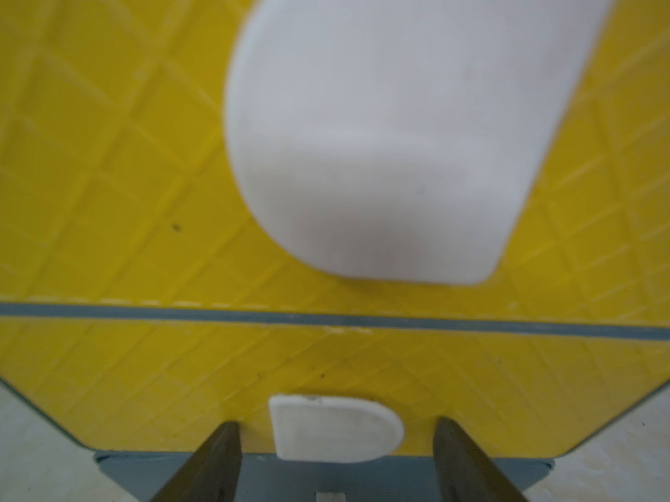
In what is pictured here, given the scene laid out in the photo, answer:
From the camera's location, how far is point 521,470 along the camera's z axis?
0.110 m

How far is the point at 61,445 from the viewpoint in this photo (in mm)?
170

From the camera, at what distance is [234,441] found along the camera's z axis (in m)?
0.085

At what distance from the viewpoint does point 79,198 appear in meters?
0.053

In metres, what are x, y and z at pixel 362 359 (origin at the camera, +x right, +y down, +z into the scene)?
(0.007, 0.027, 0.073)

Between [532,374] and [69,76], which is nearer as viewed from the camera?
[69,76]

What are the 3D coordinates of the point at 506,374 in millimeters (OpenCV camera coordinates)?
(48, 32, 76)

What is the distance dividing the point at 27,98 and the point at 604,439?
0.314 m

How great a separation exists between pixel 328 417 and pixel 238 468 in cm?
3.4

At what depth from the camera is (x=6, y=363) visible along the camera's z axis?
0.251ft

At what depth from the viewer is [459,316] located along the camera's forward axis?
0.065 metres

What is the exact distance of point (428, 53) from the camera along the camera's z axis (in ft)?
0.135

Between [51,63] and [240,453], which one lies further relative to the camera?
[240,453]

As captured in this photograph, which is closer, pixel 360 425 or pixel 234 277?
pixel 234 277

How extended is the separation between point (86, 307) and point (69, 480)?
0.171m

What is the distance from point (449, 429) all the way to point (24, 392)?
128 mm

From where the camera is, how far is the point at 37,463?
0.534ft
